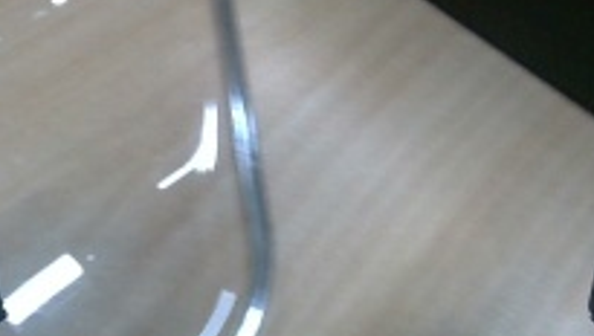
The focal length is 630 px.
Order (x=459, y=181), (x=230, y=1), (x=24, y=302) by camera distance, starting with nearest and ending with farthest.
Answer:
(x=24, y=302)
(x=459, y=181)
(x=230, y=1)

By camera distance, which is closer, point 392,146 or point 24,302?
point 24,302

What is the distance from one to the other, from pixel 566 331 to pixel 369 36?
0.268ft

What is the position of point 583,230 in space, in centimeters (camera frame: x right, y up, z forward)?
(6.1, -1.3, 14.1)

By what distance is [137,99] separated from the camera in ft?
0.48

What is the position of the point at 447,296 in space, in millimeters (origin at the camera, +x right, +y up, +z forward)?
(30, -26, 131)

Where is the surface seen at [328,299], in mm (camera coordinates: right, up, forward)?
(6, -26, 127)

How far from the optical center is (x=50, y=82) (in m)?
0.15

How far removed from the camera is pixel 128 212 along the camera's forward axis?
0.432ft

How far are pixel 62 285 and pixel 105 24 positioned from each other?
6.9cm

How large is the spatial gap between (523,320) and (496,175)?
3.3cm

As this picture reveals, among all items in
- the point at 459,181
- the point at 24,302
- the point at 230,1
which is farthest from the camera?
the point at 230,1

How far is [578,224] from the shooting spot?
0.14m

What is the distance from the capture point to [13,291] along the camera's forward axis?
0.12 meters

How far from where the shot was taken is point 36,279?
0.12 m

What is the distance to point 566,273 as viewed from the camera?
5.34 inches

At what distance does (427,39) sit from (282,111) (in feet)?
0.14

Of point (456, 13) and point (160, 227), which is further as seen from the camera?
point (456, 13)

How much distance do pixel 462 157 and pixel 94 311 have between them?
8.7cm

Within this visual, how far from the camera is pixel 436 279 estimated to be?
13.2cm

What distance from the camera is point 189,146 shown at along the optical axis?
0.464 ft

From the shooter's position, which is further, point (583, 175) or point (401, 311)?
point (583, 175)

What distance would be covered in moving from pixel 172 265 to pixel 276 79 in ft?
0.17
